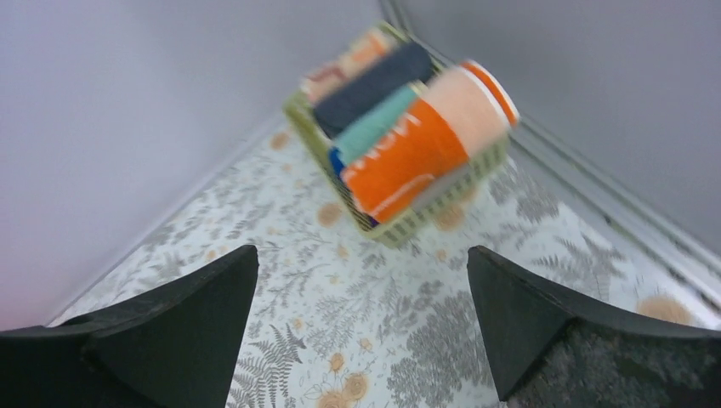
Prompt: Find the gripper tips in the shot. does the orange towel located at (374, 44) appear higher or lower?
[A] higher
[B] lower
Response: A

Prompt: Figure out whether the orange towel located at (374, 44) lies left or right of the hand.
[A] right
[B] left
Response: A

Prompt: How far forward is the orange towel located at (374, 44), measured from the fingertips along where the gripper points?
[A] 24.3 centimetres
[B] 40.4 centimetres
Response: B

